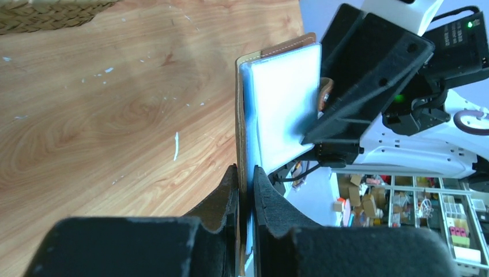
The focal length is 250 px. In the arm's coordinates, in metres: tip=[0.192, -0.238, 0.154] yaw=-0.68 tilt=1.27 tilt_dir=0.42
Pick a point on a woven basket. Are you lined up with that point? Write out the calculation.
Woven basket: pixel (27, 15)
Going straight down, the gripper lands at: (115, 169)
Gap right in the image ≈ -0.085 m
Gap up in the image ≈ 0.089 m
Image right, in the arm's axes = (cos(yaw), sin(yaw)) = (cos(-0.68), sin(-0.68)) = (0.778, -0.629)
Image up, in the arm's axes = (-sin(yaw), cos(yaw)) = (0.629, 0.778)
Move = gap right × image right + gap up × image up = -0.085 × (0.778, -0.629) + 0.089 × (0.629, 0.778) = (-0.010, 0.123) m
Target = tip + move = (0.192, -0.238) + (-0.010, 0.123) = (0.182, -0.115) m
Length of the move = √((-0.010)² + 0.123²) = 0.123 m
Lined up (within 0.02 m)? 0.123 ≥ 0.02, so no
